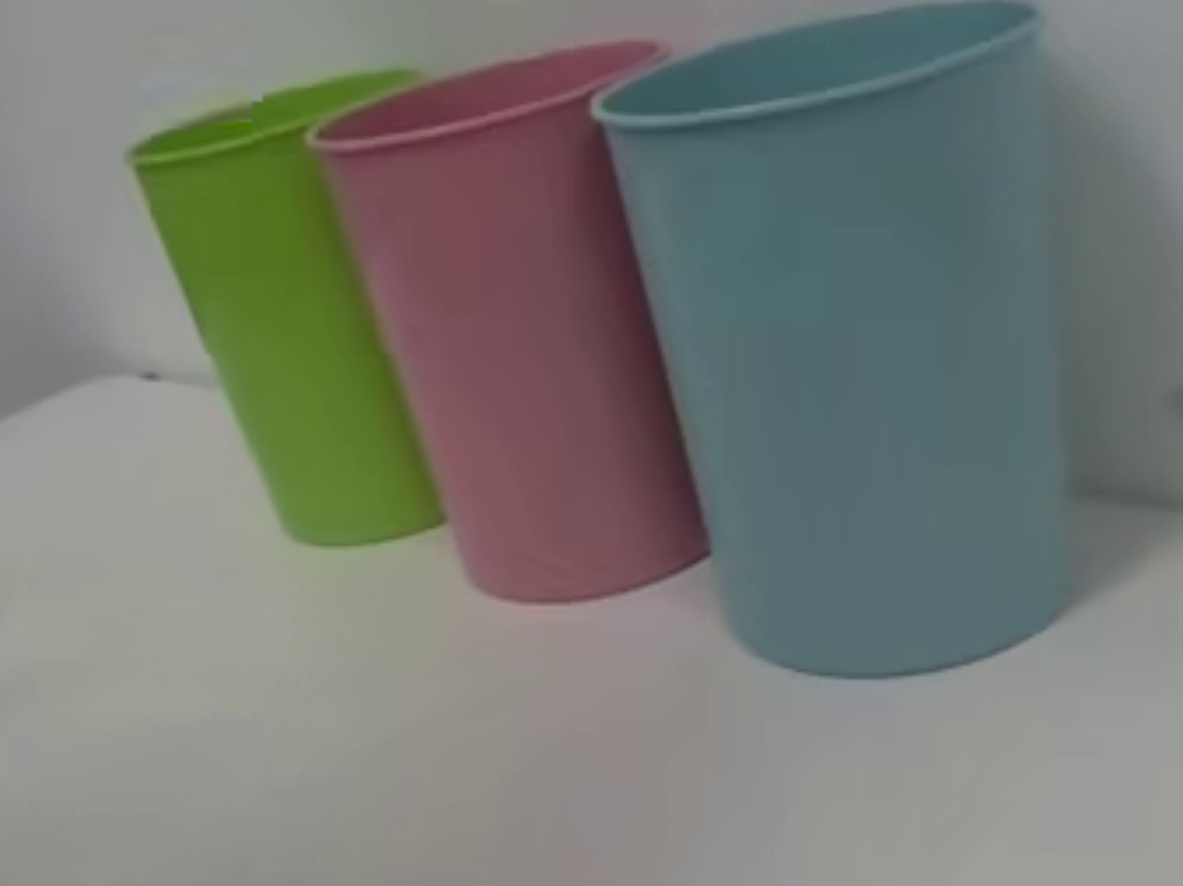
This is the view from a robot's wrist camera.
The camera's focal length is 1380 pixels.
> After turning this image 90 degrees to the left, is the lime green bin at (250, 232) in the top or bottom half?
Bottom
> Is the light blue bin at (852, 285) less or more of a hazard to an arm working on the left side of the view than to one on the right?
Less
